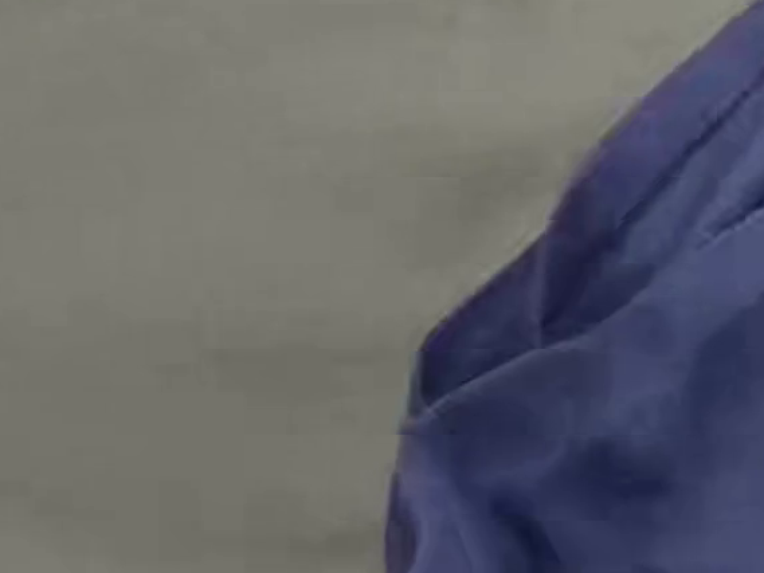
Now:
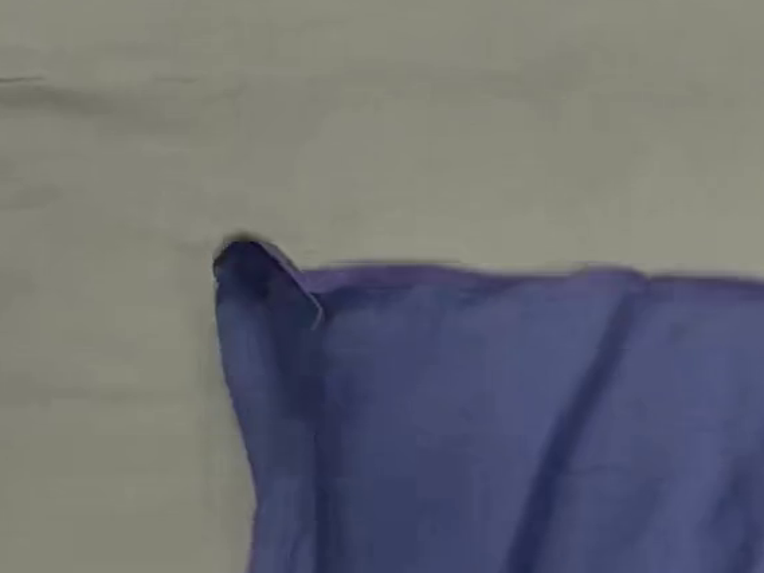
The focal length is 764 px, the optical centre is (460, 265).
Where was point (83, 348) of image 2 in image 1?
out of view
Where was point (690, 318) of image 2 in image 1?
out of view
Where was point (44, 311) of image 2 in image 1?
out of view
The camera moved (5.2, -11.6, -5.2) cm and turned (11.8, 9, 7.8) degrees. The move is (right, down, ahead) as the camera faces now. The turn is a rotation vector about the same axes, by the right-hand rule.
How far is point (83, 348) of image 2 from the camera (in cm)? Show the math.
Same point in image 1: out of view, so can't triangulate
Depth by eye ≈ 29.4 cm
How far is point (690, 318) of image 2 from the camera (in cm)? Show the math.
Same point in image 1: out of view, so can't triangulate
Depth by eye ≈ 33.3 cm
